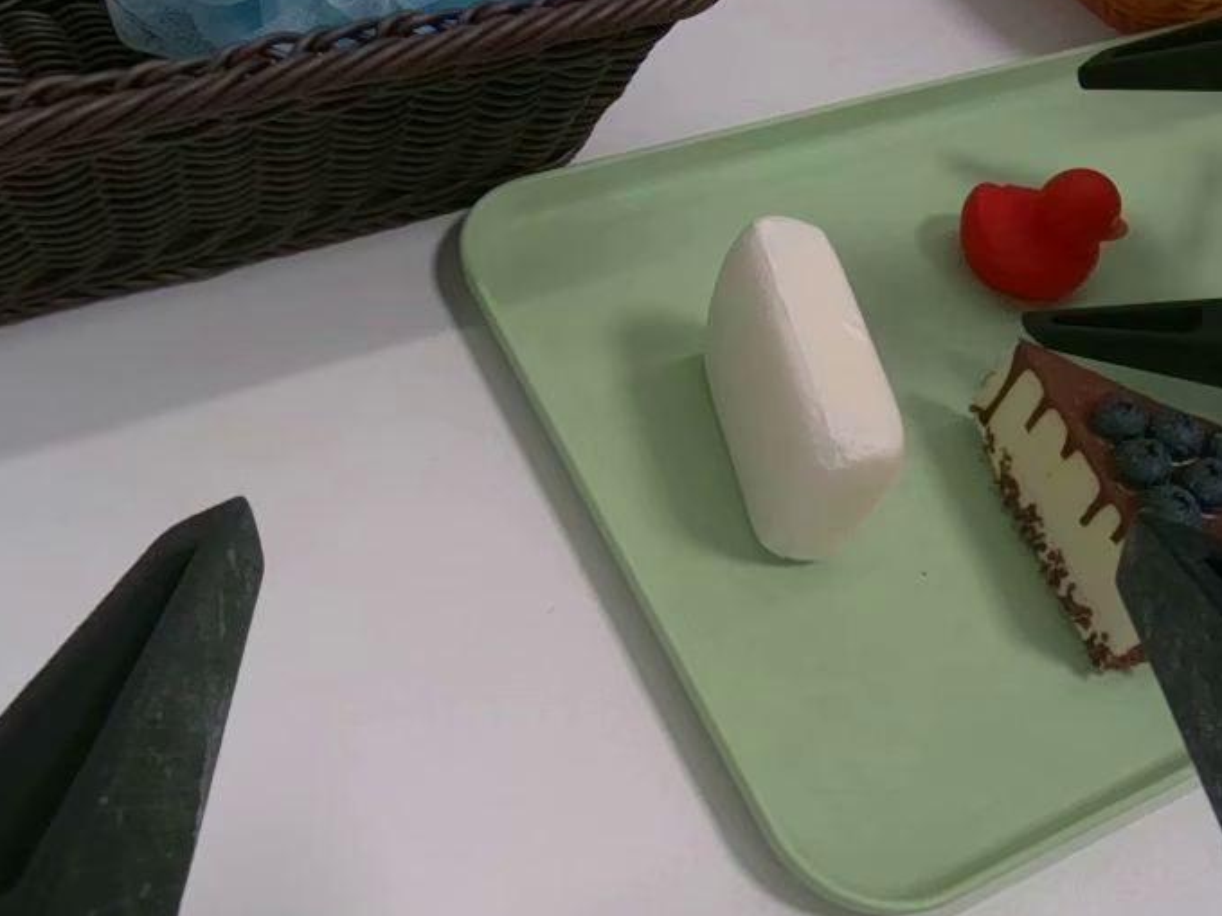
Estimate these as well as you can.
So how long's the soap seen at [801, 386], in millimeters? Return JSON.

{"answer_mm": 94}

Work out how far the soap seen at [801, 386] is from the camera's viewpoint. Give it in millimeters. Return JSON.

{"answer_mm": 305}

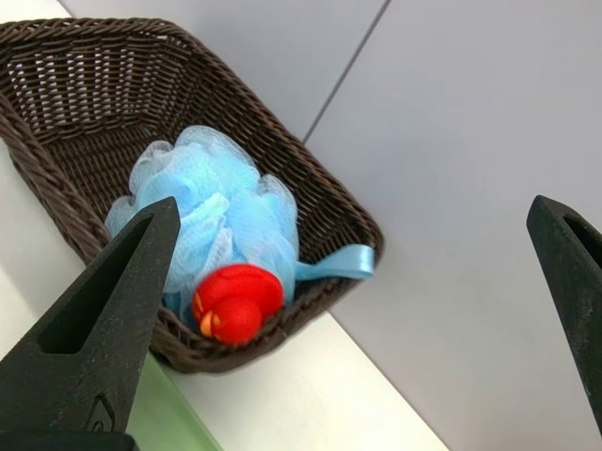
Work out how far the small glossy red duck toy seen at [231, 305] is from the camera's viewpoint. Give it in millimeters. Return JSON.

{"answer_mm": 245}

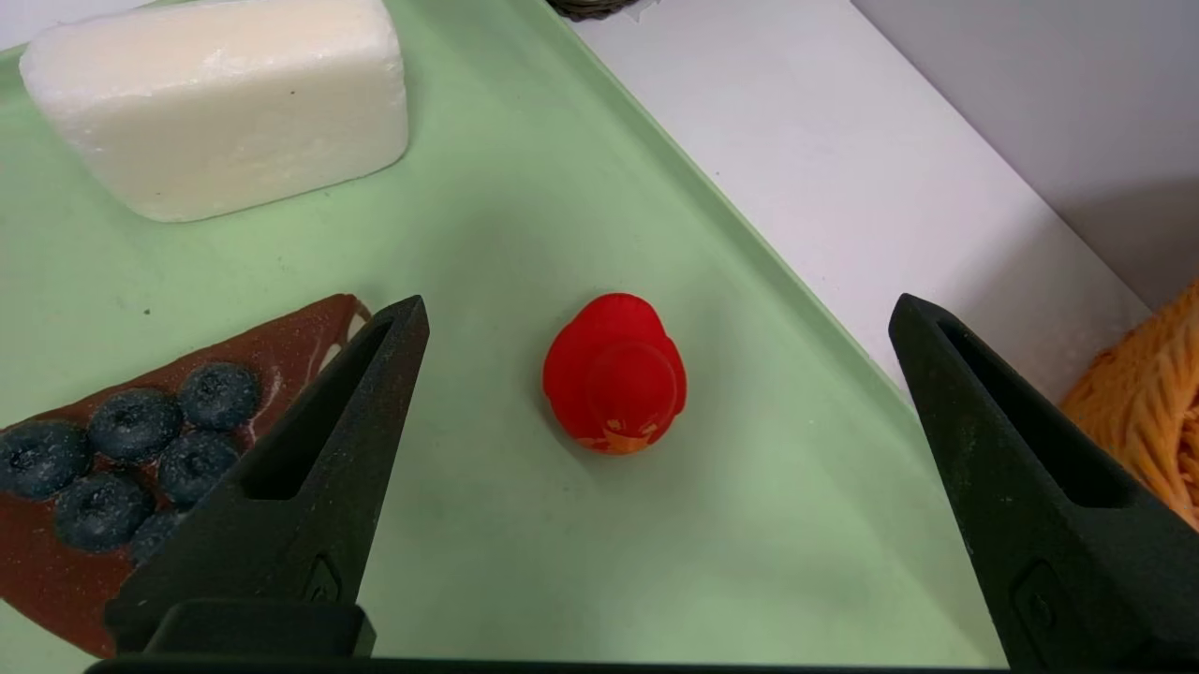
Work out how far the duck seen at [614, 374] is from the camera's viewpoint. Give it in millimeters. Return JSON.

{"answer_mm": 171}

